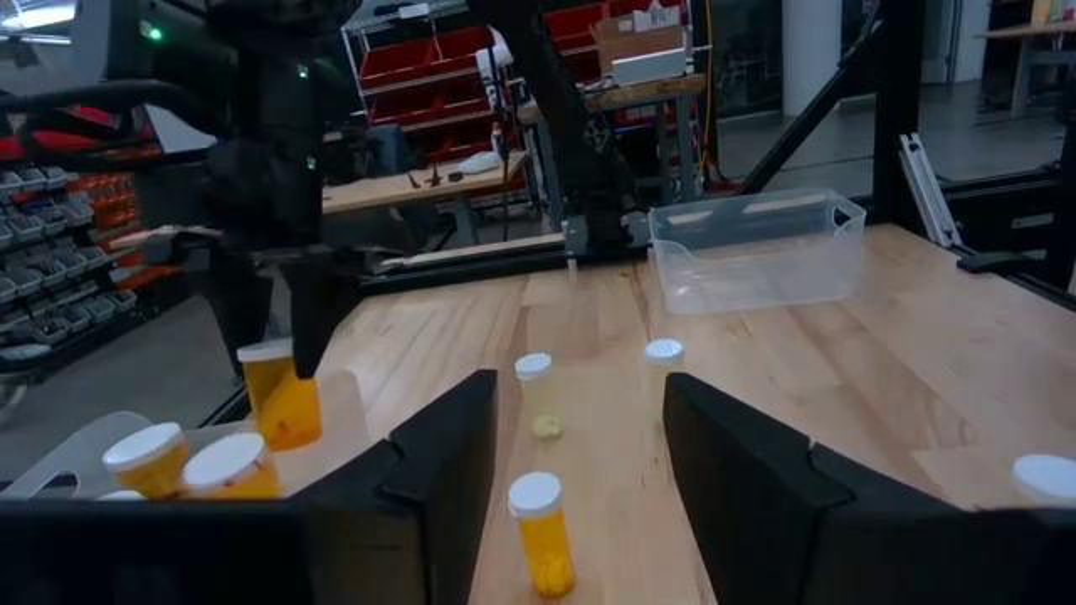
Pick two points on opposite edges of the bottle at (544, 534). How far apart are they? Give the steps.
Real span ≈ 2.3 cm
Edge pixels: (521, 539), (566, 531)
Span in the image = √((566 − 521)² + (539 − 531)²) = 46 px
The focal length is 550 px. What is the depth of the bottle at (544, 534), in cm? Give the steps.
Depth = focal length × real span / span in the image = 550 × 2.3 / 46 = 27.5 cm
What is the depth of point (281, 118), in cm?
33.5
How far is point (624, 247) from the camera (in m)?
0.74
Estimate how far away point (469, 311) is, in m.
0.67
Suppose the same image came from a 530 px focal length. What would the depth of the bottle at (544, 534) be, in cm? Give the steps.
Depth = focal length × real span / span in the image = 530 × 2.3 / 46 = 26.5 cm
